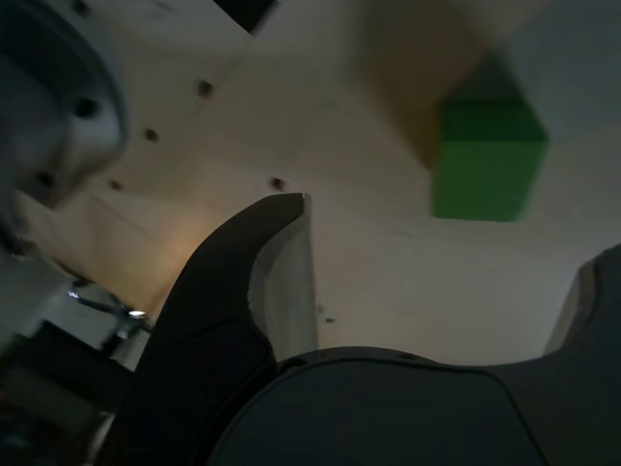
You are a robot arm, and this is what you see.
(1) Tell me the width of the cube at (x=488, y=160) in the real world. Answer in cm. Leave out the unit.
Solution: 3.9
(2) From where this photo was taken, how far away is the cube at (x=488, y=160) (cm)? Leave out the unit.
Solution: 15.2
